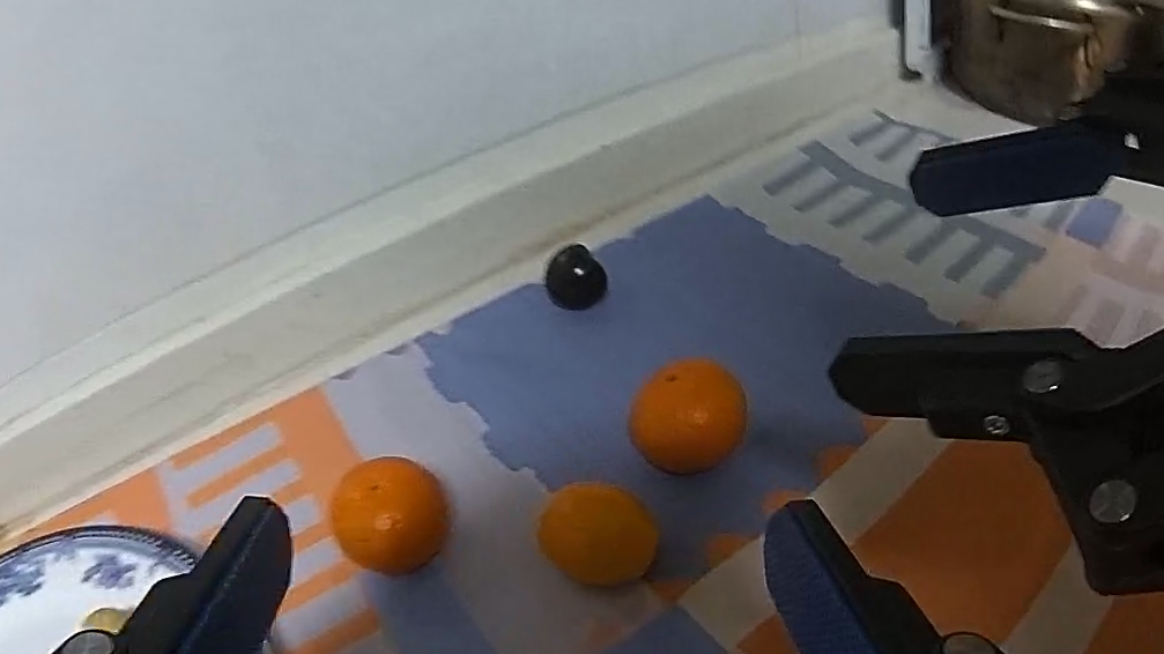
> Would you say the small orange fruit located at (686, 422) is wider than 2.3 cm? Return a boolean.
true
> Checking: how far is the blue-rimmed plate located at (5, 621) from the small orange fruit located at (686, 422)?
28.7 cm
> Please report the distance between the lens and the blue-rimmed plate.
21.8 cm
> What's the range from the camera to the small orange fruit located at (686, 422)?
22.9 cm
